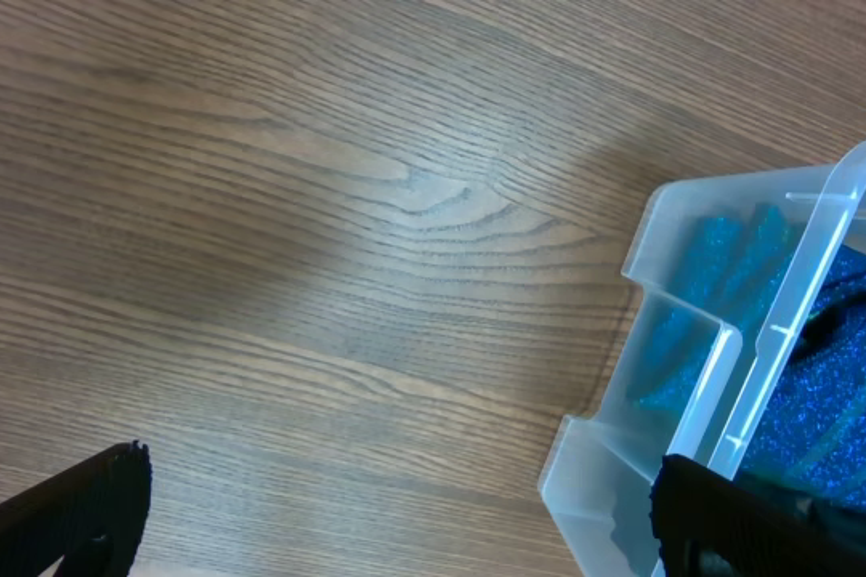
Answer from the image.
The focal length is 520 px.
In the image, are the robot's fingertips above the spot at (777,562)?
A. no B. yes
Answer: B
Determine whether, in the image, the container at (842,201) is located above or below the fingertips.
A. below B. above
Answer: B
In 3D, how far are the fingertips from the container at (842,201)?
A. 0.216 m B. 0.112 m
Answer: A
